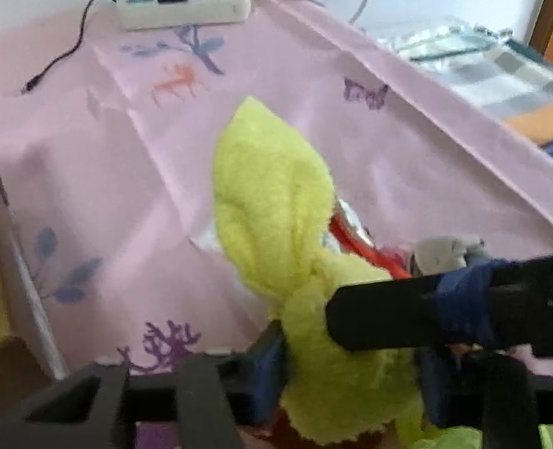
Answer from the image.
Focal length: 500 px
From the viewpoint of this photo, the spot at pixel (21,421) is 7.1 cm away.
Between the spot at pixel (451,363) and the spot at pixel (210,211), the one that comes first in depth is the spot at pixel (451,363).
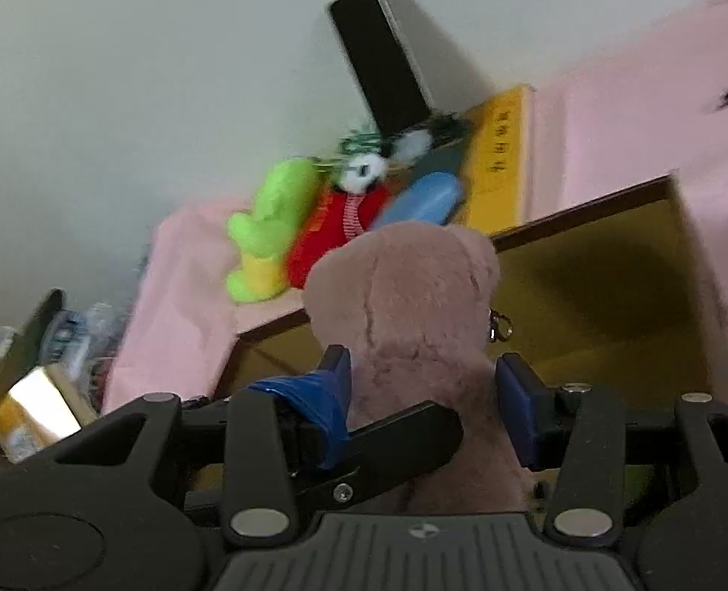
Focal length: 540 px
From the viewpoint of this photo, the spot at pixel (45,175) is 89.1 cm away.
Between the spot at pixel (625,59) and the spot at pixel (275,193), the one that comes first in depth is the spot at pixel (625,59).
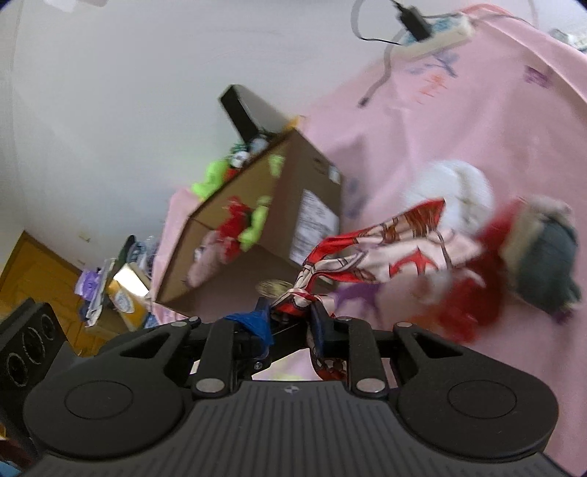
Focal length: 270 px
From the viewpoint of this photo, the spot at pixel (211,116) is 71.5 cm away.
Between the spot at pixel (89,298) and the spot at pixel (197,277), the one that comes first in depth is the spot at pixel (197,277).
